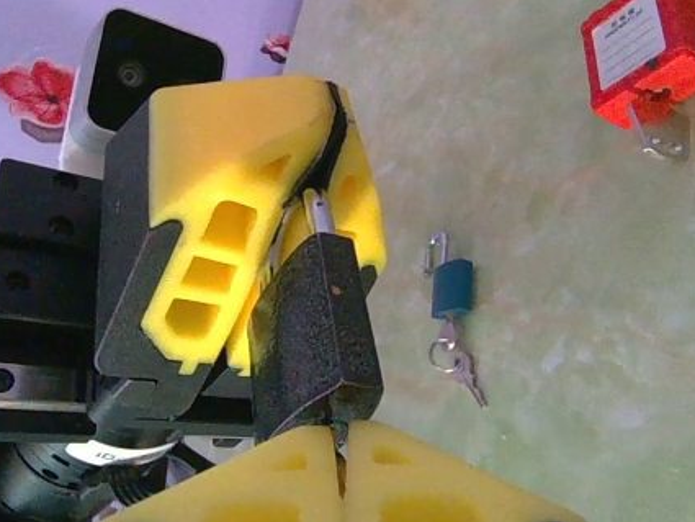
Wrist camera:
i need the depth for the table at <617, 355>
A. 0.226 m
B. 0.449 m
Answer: A.
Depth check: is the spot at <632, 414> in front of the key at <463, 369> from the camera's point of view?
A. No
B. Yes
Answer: B.
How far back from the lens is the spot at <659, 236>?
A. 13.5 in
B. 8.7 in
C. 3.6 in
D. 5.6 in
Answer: B.
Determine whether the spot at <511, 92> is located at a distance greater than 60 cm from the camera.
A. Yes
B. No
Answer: B.
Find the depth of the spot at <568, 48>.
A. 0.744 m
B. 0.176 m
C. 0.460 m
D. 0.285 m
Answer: D.
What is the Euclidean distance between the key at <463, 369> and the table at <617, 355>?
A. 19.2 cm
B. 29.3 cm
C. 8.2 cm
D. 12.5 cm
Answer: C.
